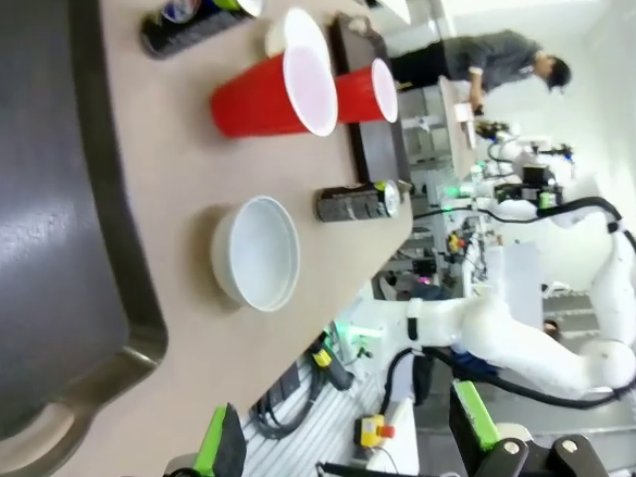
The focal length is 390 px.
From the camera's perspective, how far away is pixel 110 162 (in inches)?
10.45

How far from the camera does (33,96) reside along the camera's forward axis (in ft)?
0.720

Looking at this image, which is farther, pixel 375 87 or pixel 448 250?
pixel 448 250

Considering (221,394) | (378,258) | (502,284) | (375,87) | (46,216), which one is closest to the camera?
(46,216)

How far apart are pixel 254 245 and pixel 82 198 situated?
21.1 cm

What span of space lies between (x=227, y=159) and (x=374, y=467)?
3.141 ft

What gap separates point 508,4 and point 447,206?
2.572m

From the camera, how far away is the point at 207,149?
39.6 cm

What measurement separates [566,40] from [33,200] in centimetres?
451.0

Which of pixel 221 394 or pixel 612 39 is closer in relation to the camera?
pixel 221 394

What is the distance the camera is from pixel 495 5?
324.8cm

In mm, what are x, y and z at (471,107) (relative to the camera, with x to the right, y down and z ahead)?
(925, -804, 2184)

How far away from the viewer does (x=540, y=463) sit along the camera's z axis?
81mm

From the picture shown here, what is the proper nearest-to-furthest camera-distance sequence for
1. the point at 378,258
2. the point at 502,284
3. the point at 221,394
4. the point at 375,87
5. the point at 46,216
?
the point at 46,216
the point at 221,394
the point at 375,87
the point at 378,258
the point at 502,284

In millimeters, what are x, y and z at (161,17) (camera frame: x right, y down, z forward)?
(-136, -193, 288)

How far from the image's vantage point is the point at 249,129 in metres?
0.388

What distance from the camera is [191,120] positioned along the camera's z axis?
37.7cm

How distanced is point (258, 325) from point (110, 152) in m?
0.271

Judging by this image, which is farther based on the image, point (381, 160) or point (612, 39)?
point (612, 39)

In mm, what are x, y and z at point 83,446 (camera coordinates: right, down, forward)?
(-186, 161, 241)

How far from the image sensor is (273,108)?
348 mm

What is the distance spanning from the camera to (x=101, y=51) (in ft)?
0.804

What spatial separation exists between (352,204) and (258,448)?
52.0 centimetres
